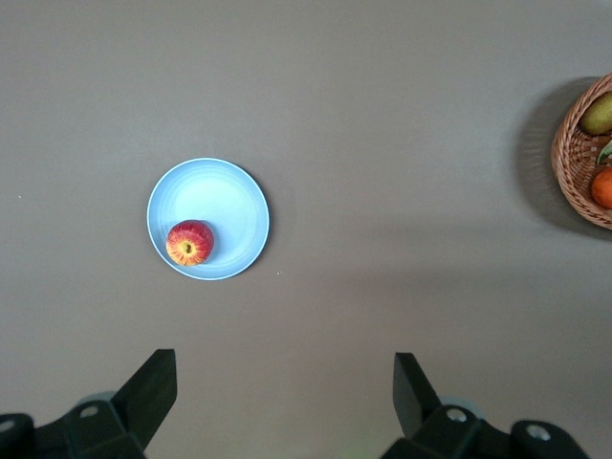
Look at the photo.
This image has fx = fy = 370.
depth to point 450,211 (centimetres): 62.2
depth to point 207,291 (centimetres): 63.9
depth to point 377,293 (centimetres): 64.1
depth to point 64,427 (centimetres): 9.9
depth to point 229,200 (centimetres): 61.3
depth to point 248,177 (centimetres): 59.1
